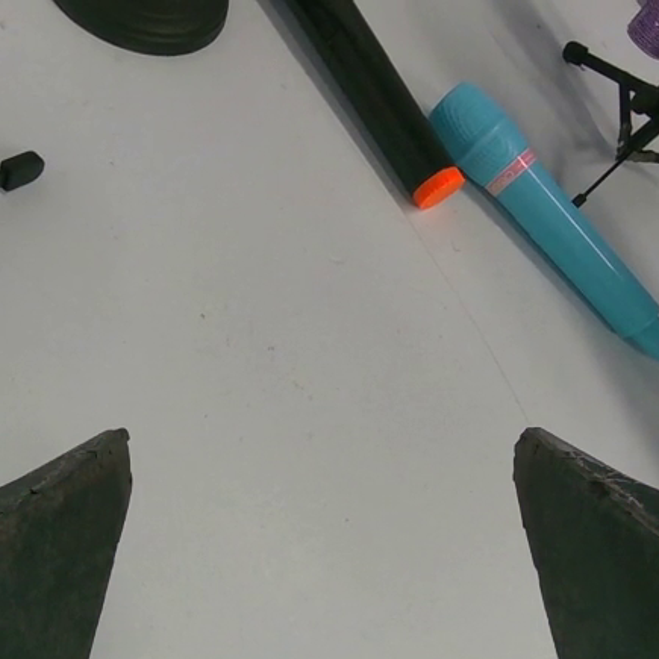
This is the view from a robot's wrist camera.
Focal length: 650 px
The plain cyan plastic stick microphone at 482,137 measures 3.5 cm across.
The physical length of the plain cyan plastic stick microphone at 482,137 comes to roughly 22.4 cm.
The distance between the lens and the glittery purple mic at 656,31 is 48.4 cm.
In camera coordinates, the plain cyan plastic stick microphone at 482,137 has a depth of 41.6 cm.
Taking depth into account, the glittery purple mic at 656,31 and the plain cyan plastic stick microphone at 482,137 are 19.3 cm apart.
